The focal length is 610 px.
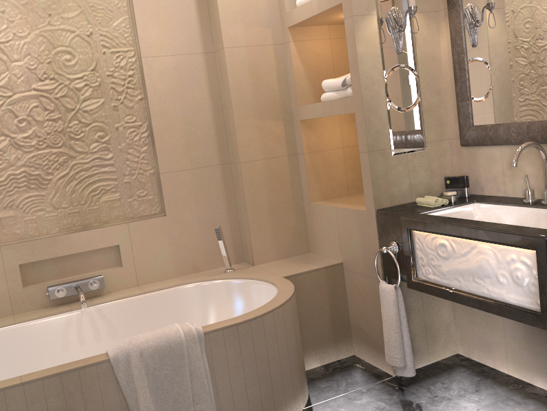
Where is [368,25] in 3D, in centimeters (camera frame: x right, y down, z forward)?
(45, -85, 287)

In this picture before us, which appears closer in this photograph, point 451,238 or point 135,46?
point 451,238

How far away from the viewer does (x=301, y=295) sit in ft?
10.7

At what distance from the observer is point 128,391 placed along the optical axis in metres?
2.33

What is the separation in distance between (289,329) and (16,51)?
1951 millimetres

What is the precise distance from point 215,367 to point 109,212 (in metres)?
1.24

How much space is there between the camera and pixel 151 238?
3439mm

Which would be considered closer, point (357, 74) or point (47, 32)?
point (357, 74)

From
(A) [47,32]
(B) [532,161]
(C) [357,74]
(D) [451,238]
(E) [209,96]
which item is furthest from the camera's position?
(E) [209,96]

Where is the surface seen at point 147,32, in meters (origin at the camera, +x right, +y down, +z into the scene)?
(-0.69, -0.95, 3.36)

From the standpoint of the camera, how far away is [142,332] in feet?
10.6

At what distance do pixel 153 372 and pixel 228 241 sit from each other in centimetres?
135

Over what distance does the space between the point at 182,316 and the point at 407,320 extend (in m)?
1.22

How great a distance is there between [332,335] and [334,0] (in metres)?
1.75

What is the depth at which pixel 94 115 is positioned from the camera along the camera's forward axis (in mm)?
3299

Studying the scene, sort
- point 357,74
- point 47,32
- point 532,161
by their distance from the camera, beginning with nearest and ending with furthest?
point 532,161 → point 357,74 → point 47,32

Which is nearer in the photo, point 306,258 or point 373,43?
point 373,43

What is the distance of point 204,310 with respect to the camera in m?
3.34

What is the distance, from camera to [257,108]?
3.49m

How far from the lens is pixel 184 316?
3.32 m

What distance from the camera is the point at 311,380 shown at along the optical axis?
3157 mm

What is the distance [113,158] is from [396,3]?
66.5 inches

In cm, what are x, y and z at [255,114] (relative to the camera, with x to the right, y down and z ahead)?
(-10, -52, 348)
